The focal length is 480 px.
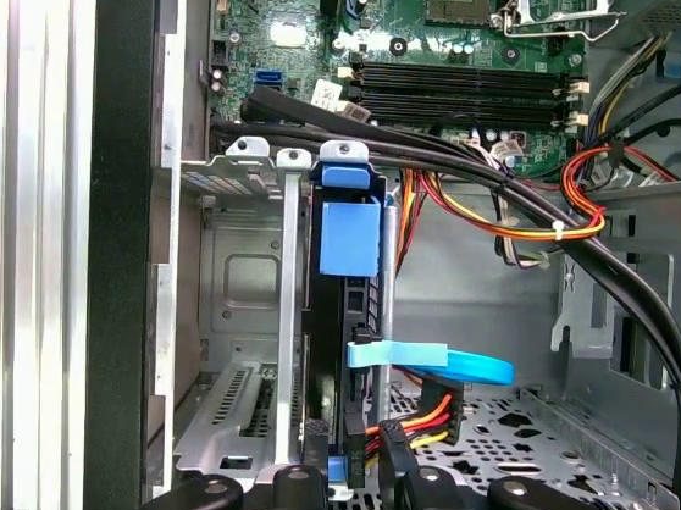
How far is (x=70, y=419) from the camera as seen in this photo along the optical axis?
328 millimetres

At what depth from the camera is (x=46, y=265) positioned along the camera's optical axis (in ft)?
1.051

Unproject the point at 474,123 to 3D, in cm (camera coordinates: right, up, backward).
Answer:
(8.4, 8.3, -30.6)

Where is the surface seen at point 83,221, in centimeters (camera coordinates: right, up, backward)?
(-17.4, 2.3, -32.1)

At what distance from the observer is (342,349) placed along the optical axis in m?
0.177

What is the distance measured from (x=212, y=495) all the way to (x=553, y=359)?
303 millimetres

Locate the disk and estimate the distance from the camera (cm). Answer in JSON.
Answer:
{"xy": [345, 317], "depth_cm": 17.8}

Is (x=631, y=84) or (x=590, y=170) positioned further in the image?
(x=631, y=84)

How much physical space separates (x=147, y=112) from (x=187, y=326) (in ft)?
0.513

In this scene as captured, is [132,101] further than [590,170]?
No

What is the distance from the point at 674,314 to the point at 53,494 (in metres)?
0.398

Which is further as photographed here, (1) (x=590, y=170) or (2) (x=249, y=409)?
(1) (x=590, y=170)

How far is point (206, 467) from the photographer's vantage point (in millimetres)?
176

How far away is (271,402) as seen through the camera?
0.816ft

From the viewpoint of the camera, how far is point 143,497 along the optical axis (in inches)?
6.18

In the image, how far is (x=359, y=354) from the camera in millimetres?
164

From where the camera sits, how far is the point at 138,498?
0.506 ft
